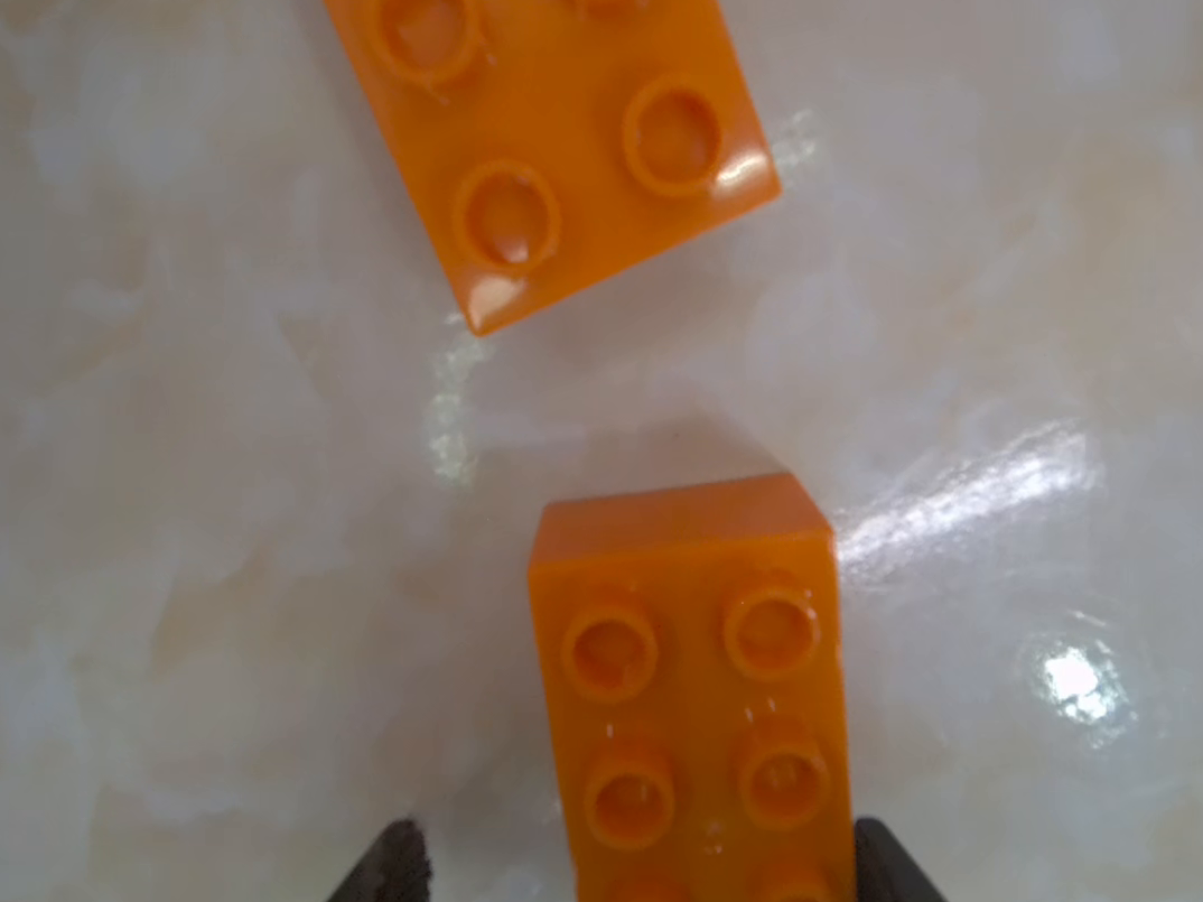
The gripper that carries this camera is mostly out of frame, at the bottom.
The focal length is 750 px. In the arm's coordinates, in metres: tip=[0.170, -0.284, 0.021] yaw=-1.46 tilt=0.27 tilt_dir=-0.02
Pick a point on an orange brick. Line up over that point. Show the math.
Orange brick: at (699, 727)
Where the gripper would land: (642, 854)
Error right in the picture: about 0.005 m
Error up in the picture: about 0.026 m
Picture right, in the arm's axes = (cos(yaw), sin(yaw)) = (cos(-1.46), sin(-1.46)) = (0.111, -0.994)
Picture up, in the arm's axes = (-sin(yaw), cos(yaw)) = (0.994, 0.111)
Move = error right * picture right + error up * picture up = 0.005 * (0.111, -0.994) + 0.026 * (0.994, 0.111) = (0.026, -0.002) m
Target = tip + move = (0.170, -0.284) + (0.026, -0.002) = (0.196, -0.286) m
Distance to move = sqrt(0.026^2 + (-0.002)^2) = 0.026 m
Lined up before moving (within 0.02 m)? 0.026 >= 0.02, so no
